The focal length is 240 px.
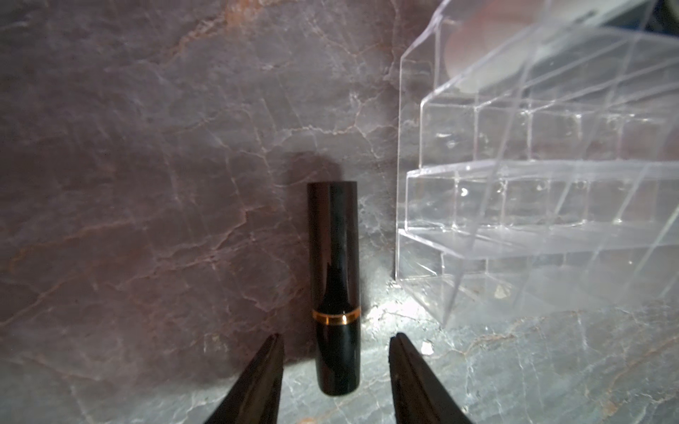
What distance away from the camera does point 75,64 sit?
0.270ft

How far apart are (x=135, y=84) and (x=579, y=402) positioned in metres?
0.274

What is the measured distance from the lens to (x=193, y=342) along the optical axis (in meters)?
0.098

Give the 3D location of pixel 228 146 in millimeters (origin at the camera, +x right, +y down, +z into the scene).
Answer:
(-43, -24, 94)

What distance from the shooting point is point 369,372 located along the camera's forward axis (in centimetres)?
11.5

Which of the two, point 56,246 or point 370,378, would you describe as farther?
point 370,378

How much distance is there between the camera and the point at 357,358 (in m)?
0.095

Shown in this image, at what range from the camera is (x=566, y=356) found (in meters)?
0.138

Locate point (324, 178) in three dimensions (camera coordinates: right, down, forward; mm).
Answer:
(-5, -13, 102)

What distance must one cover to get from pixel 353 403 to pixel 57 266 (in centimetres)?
13.2

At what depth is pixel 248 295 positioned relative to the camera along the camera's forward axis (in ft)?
0.330

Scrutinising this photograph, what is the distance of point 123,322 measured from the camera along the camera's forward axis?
0.304 ft

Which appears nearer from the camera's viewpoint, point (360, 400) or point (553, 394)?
point (360, 400)

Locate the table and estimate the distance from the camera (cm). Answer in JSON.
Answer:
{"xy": [146, 183], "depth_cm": 9.0}

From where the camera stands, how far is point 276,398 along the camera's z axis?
3.38 inches

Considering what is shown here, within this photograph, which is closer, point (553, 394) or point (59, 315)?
point (59, 315)

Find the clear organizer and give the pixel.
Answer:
(514,206)

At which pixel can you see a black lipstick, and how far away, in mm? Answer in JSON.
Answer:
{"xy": [335, 264], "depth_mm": 88}

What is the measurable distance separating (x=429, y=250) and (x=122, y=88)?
0.139 meters

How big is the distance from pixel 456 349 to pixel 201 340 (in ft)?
0.399
